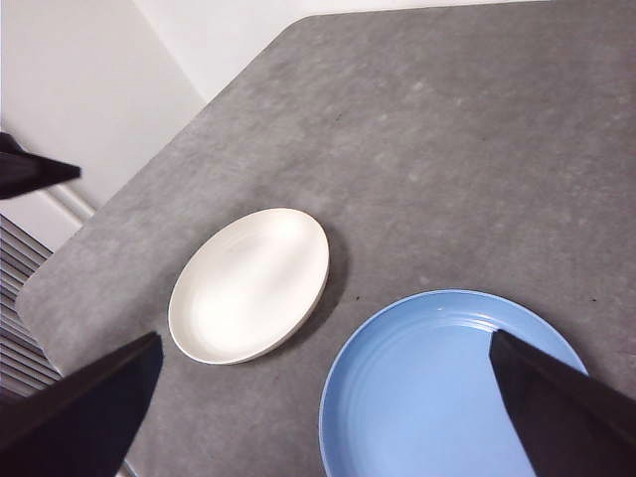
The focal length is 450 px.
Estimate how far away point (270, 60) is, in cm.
88.3
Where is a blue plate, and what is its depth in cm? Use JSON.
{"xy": [411, 406], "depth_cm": 35.5}
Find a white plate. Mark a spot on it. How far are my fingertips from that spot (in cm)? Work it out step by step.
Where the fingertips would meet: at (329, 344), depth ≈ 12.3 cm
White plate: at (252, 283), depth ≈ 51.1 cm
Forward = object depth - fingertip depth = 51.1 - 12.3 = 38.8 cm
Right of the fingertips ≈ -8.4 cm
Down from the fingertips ≈ 2.4 cm
Total distance = √(forward² + right² + down²) = √(38.8² + (-8.4)² + 2.4²) = 39.8 cm
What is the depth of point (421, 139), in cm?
55.8
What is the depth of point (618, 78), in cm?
48.9
